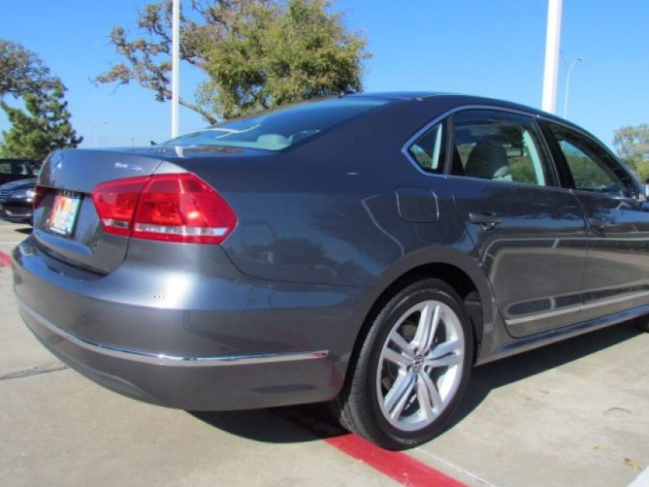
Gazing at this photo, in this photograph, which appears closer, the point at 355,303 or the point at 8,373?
the point at 355,303

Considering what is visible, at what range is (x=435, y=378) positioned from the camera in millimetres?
2844

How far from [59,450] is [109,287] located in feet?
3.18

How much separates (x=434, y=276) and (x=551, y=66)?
18.5 ft

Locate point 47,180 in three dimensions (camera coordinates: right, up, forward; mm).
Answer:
(-1319, 298, 2878)

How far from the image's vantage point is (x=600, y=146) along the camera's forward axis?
4.12 meters

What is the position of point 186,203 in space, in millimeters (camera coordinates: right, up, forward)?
(-478, 140, 2083)

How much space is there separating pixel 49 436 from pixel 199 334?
1.25 meters

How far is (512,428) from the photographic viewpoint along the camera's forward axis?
9.68 ft

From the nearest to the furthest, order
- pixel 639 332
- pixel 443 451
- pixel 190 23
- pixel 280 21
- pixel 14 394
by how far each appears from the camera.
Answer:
pixel 443 451, pixel 14 394, pixel 639 332, pixel 280 21, pixel 190 23

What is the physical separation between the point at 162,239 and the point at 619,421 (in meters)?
2.53

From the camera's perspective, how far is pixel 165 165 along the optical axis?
215 centimetres

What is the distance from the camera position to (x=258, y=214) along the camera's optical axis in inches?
84.1

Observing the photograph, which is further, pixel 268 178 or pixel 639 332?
pixel 639 332

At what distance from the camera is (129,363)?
6.92 ft

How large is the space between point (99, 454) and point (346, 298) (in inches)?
51.9

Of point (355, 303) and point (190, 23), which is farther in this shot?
point (190, 23)

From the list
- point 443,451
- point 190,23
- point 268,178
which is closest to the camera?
point 268,178

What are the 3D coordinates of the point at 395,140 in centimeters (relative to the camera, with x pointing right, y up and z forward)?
(32, 47, 268)

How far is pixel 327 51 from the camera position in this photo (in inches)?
612

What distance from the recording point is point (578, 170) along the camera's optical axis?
3.74 meters

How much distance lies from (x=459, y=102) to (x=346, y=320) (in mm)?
1439

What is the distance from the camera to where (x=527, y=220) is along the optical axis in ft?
10.2
